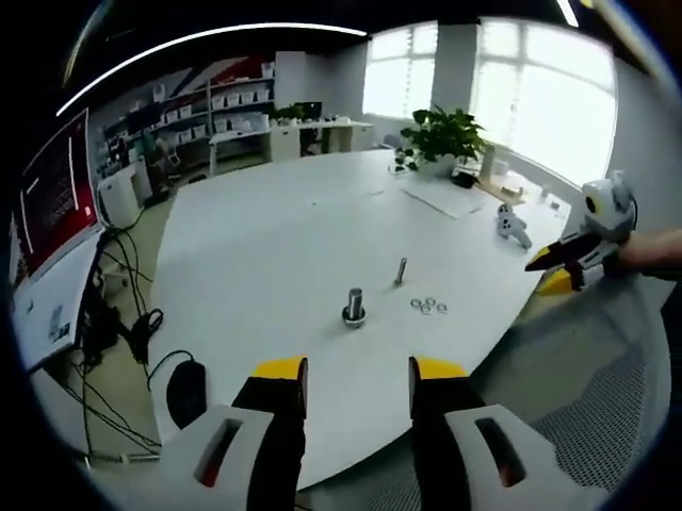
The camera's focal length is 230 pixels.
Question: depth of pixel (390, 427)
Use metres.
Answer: roughly 0.216 m

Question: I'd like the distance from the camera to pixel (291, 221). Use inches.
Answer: roughly 22.3 in

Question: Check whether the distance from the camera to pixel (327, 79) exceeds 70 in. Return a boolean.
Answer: true

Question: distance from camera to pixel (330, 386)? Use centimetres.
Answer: roughly 25.7 cm

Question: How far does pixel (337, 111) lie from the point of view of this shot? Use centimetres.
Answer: roughly 420.2 cm

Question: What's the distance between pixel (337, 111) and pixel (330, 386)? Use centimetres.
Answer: roughly 524.2 cm

